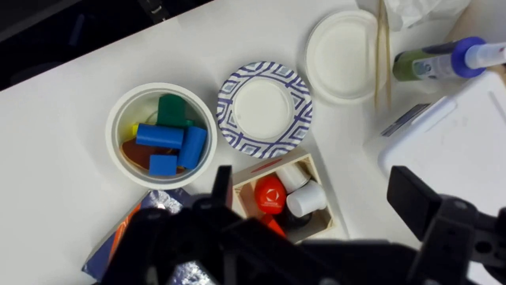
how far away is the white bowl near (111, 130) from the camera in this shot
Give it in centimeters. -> 40.4 centimeters
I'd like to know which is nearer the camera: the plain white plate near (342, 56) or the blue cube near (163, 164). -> the blue cube
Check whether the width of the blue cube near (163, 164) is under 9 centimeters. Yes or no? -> yes
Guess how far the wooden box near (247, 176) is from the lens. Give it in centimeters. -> 46.1 centimeters
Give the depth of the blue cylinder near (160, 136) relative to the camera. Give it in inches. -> 16.1 inches
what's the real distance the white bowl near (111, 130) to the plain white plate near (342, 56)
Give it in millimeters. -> 377 millimeters
